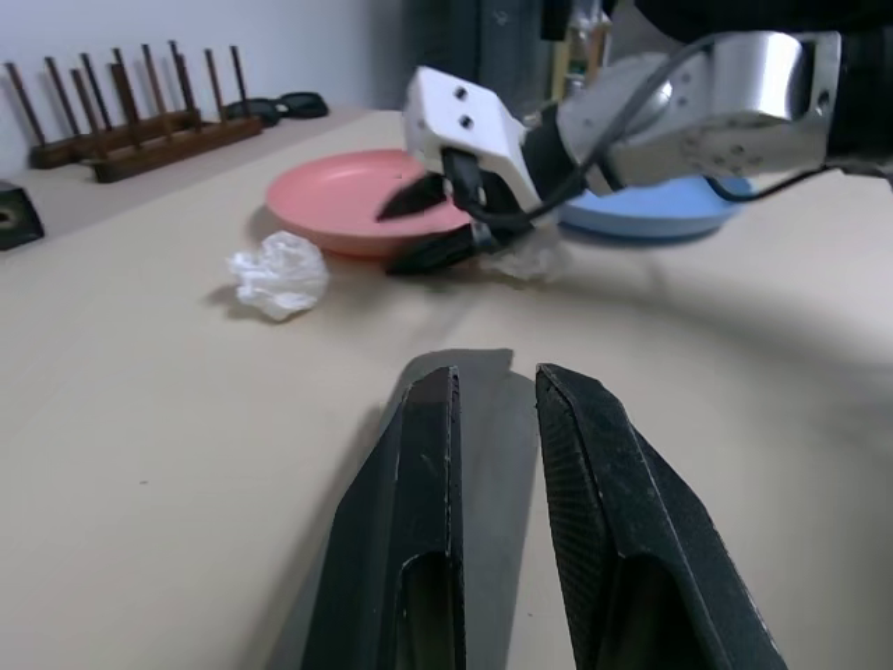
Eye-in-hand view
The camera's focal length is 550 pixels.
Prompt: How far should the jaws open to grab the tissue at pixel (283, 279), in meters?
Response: 0.054

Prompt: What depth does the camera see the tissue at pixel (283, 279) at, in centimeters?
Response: 33.0

